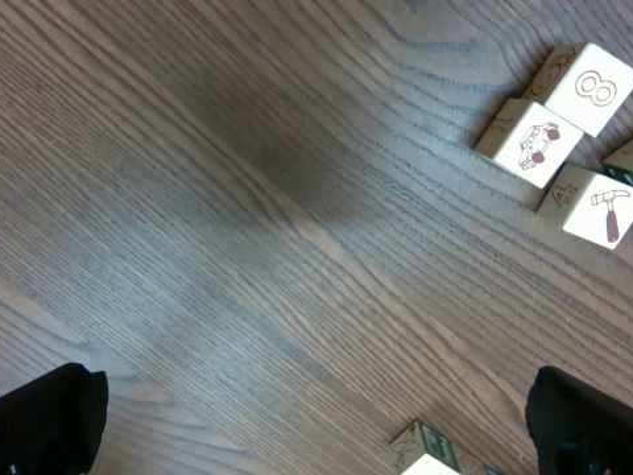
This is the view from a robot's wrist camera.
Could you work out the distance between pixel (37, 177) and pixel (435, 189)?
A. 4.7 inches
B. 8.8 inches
B.
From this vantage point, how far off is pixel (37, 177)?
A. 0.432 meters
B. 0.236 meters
B.
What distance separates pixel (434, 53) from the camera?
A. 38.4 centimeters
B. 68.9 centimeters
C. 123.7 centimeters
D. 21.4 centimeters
D.
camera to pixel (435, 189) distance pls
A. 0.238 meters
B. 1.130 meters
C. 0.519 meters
A.
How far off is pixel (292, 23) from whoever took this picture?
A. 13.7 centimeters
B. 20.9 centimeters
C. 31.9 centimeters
B.
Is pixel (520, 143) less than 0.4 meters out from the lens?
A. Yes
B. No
A.
